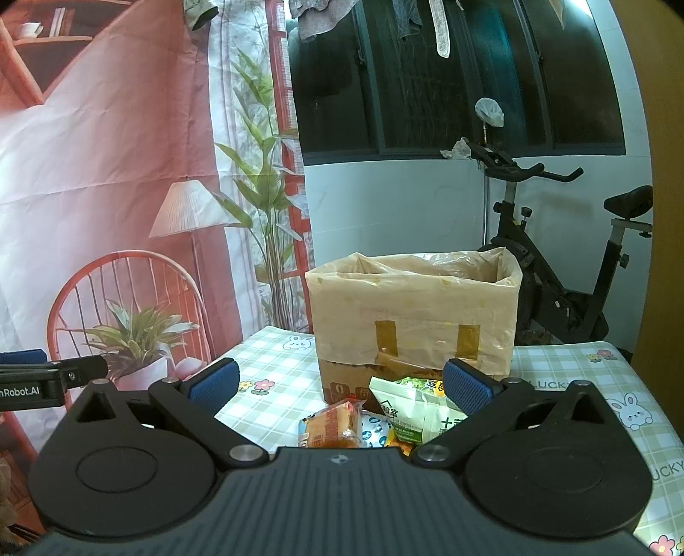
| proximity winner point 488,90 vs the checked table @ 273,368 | the checked table @ 273,368 |
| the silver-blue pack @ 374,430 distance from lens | 40 centimetres |
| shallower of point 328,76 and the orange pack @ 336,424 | the orange pack @ 336,424 |
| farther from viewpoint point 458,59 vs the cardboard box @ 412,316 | point 458,59 |
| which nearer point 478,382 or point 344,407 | point 478,382 |
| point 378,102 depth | 151 centimetres |
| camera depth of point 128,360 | 55 centimetres |
